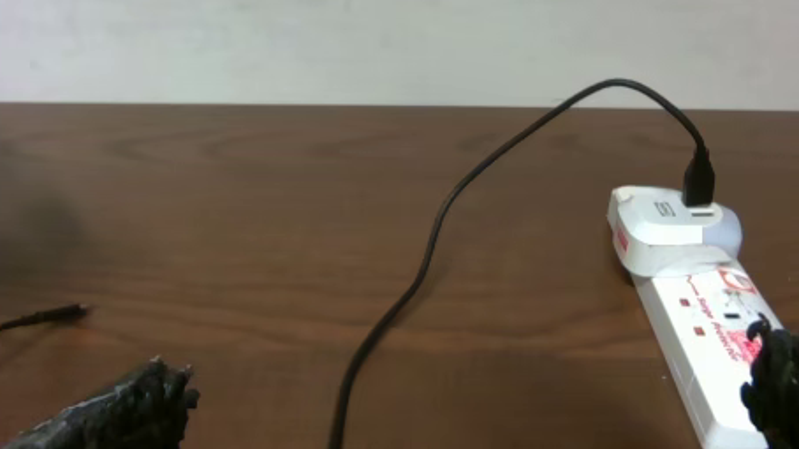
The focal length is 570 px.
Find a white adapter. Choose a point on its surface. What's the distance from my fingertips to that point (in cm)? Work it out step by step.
Where the fingertips would meet: pixel (445, 402), depth ~ 9.5 cm
White adapter: pixel (676, 242), depth ~ 32.2 cm
Forward = object depth - fingertip depth = 32.2 - 9.5 = 22.7 cm
Right of the fingertips ~ 13.0 cm
Down from the fingertips ~ -0.7 cm
Straight-line distance = sqrt(forward**2 + right**2 + down**2) = sqrt(22.7**2 + 13.0**2 + (-0.7)**2) = 26.2 cm
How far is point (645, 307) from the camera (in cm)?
34.4
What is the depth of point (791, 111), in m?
0.605
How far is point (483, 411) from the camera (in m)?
0.287
